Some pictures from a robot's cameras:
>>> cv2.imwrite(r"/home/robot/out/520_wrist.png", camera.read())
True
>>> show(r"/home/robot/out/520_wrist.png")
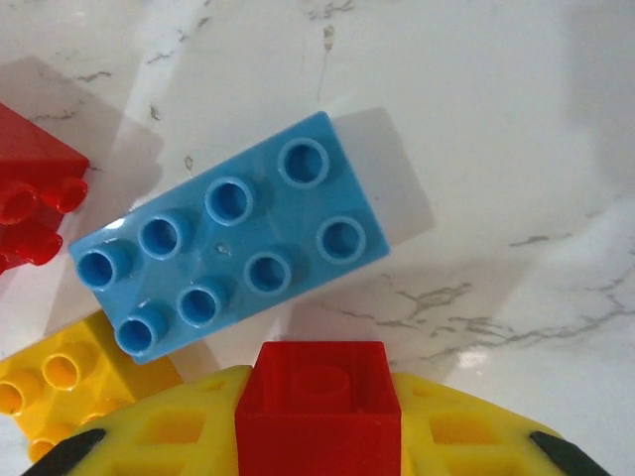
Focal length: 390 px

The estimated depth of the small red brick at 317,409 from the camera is 73 mm.
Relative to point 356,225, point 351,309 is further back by 28 mm.
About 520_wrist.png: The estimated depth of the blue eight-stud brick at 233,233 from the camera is 78 mm.
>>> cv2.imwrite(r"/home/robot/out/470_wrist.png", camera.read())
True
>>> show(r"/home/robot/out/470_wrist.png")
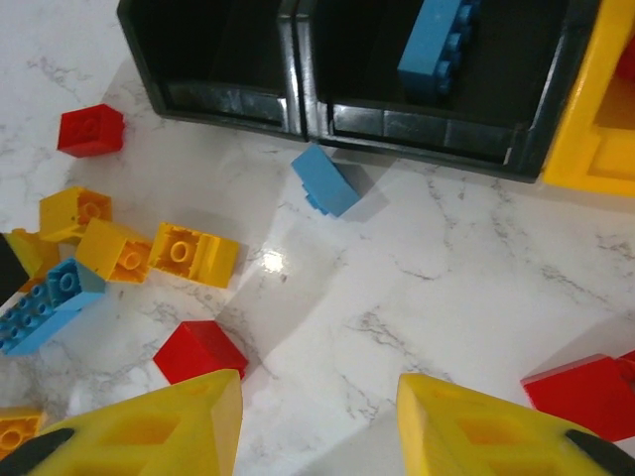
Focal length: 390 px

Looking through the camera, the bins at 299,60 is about 192 mm away.
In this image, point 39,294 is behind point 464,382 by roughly 85 mm.
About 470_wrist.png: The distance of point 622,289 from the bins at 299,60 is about 190 mm.
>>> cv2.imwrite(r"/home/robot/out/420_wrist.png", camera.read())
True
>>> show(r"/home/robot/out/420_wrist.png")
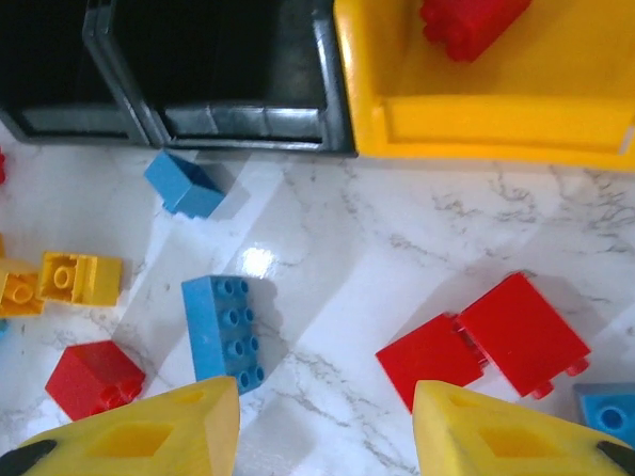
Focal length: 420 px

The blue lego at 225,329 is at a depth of 216 mm.
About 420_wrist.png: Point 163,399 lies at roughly 79 mm from the camera.
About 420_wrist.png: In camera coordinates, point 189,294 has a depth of 221 mm.
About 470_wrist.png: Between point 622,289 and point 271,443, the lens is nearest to point 622,289.
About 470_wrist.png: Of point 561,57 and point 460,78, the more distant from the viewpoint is point 460,78.
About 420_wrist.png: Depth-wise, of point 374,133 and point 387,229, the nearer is point 374,133.
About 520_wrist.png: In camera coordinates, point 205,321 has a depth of 80 mm.
